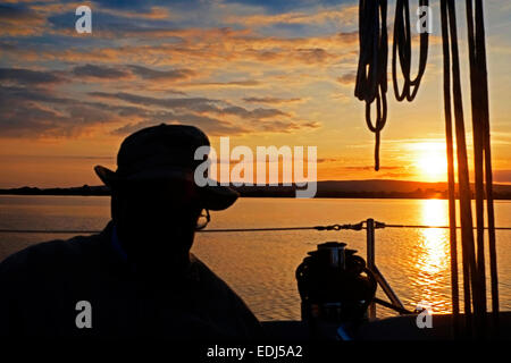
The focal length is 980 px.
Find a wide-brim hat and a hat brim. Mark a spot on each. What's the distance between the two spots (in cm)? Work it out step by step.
Wide-brim hat: at (166, 162), depth ≈ 203.2 cm
Hat brim: at (206, 193), depth ≈ 207.0 cm
Offset in the image plane ≈ 10.3 cm
Depth offset = 207.0 − 203.2 = 3.8 cm
Total distance = √(offset in the image plane² + depth offset²) = √(10.3² + 3.8²) = 11.0 cm
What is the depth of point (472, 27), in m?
1.987
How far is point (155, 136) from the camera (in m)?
2.079
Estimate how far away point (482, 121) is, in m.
1.966
